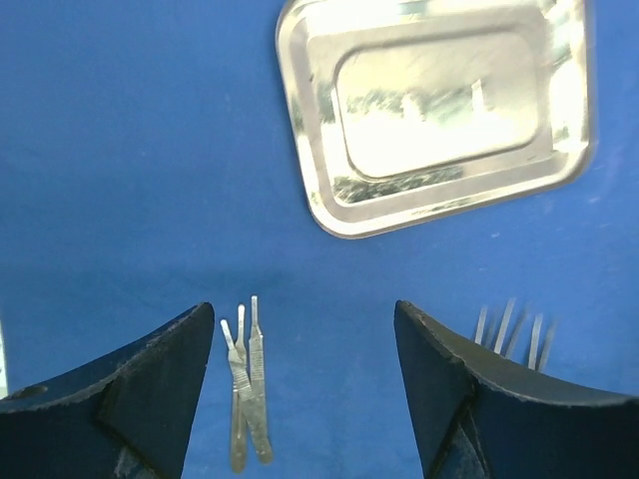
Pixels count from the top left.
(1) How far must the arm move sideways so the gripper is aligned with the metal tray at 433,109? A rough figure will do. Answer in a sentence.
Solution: Centering the tool tip on the metal tray at 433,109 calls for a sideways translation of 9 cm to the right.
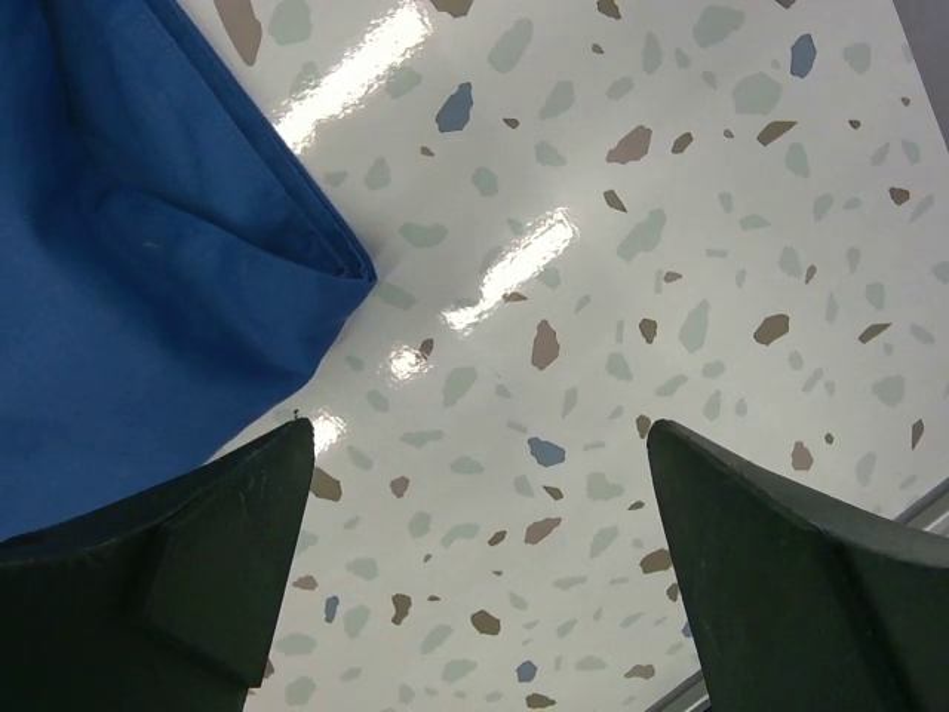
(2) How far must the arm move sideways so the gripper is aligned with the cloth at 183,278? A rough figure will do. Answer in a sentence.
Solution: Centering the tool tip on the cloth at 183,278 calls for a sideways translation of 11 cm to the left.
